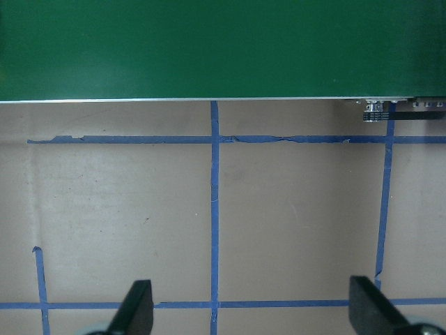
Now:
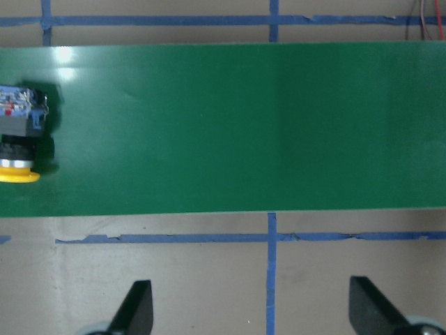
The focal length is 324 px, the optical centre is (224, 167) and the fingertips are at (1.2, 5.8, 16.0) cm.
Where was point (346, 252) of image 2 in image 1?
[279, 153]
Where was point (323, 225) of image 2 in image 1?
[259, 128]
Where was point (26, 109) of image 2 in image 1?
out of view
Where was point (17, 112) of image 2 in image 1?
out of view
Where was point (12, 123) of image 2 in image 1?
out of view
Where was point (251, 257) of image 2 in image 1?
[197, 156]
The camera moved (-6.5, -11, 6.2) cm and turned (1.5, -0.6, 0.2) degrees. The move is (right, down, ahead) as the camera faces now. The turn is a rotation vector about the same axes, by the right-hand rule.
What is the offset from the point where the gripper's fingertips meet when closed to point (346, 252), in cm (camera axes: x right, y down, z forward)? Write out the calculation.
Same point in image 1: (279, 153)
Lens distortion: small
Without the rotation = (279, 153) rotated by (-1.5, 0.6, -0.2) degrees = (282, 161)
Disparity in y = 161 - 252 = -91 px
Pixels from centre = 161 - 167 = -6 px
Depth = (focal length * move down - pixels from centre * move ahead) / disparity = (324 * (-11) - (-6) * 6.2) / (-91) = (-3564 - (-37.2)) / (-91) = -3526.8 / (-91) = 38.8 cm
Right of the camera = (x - centre x) * depth / focal length = (346 - 224) * 38.8 / 324 = 14.6 cm
Down from the camera = (y - centre y) * depth / focal length = (252 - 167) * 38.8 / 324 = 10.2 cm
Offset = (right, down, depth) - fingertips = (14.6, 10.2, 38.8) - (1.2, 5.8, 16.0) = (13.4, 4.4, 22.8) cm
Is that point where the fingertips would close? no
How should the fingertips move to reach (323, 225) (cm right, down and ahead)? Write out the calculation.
Same point in image 1: (259, 128)
Lens distortion: small
Without the rotation = (259, 128) rotated by (-1.5, 0.6, -0.2) degrees = (262, 136)
Disparity in y = 136 - 225 = -89 px
Pixels from centre = 136 - 167 = -31 px
Depth = (focal length * move down - pixels from centre * move ahead) / disparity = (324 * (-11) - (-31) * 6.2) / (-89) = (-3564 - (-192.2)) / (-89) = -3371.8 / (-89) = 37.9 cm
Right of the camera = (x - centre x) * depth / focal length = (323 - 224) * 37.9 / 324 = 11.6 cm
Down from the camera = (y - centre y) * depth / focal length = (225 - 167) * 37.9 / 324 = 6.8 cm
Offset = (right, down, depth) - fingertips = (11.6, 6.8, 37.9) - (1.2, 5.8, 16.0) = (10.4, 1.0, 21.9) cm
Is that point where the fingertips would close? no
